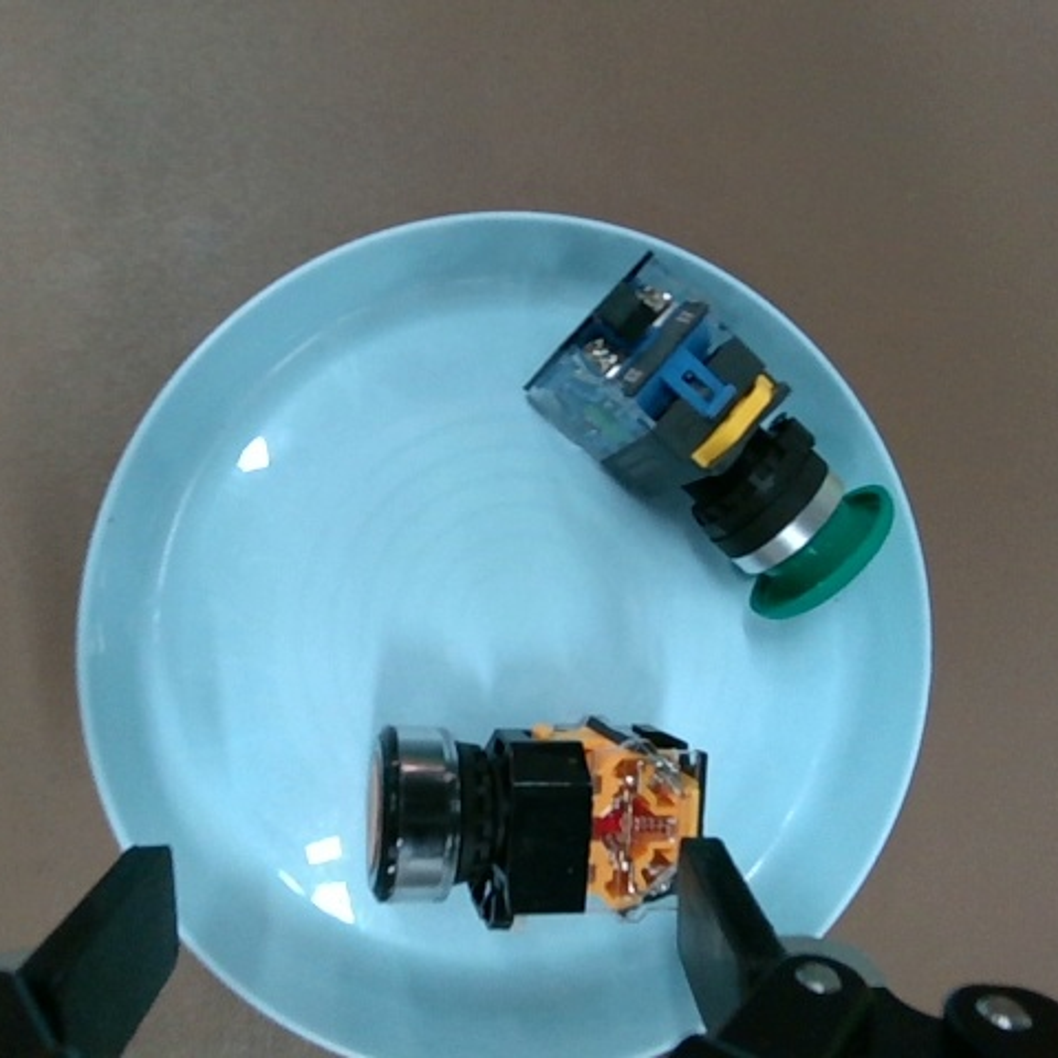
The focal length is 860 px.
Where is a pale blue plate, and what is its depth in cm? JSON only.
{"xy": [349, 541], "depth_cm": 19.3}
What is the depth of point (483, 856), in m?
0.17
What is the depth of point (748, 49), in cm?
22.1
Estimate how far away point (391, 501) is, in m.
0.20
